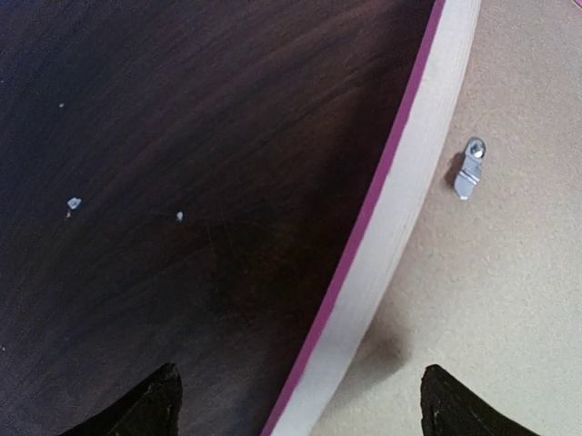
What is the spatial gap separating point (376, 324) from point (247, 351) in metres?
0.053

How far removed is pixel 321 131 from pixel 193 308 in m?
0.084

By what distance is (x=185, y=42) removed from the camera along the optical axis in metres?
0.103

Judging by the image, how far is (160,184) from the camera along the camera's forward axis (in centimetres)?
11.0

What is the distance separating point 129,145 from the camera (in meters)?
0.108

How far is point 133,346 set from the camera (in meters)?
0.118

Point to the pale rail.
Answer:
(400, 209)

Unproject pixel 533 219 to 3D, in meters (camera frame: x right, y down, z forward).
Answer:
(0.102, -0.003, 0.106)

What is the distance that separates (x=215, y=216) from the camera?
11.1cm

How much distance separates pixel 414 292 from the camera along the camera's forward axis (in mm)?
110

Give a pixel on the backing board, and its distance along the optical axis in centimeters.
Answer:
(518, 272), 10.8 centimeters

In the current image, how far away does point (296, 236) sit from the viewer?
4.38 inches

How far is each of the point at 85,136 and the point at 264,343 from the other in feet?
0.385

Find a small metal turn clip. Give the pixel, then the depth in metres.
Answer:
(469, 170), 0.103 metres

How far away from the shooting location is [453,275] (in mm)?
109

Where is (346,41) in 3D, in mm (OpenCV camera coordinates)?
(18, -72, 103)

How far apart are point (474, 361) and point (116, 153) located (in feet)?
0.583
